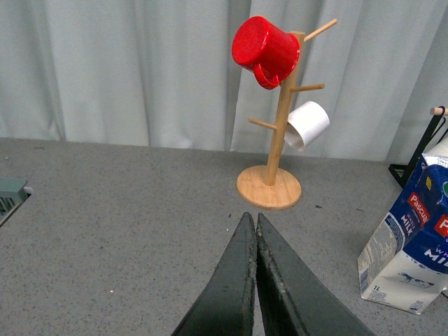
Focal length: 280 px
- Between the cup near (309, 120) and the milk carton near (403, 259), which is nearer the lens?
- the milk carton
- Quick check: width of the red mug?
- 6.5 cm
- Let me know the depth of the red mug.
- 35.8 cm
- Along its longest axis, how long is the red mug?
- 9.3 cm
- Distance between the milk carton near (403, 259) and the cup near (309, 120) please
- 25.8 cm
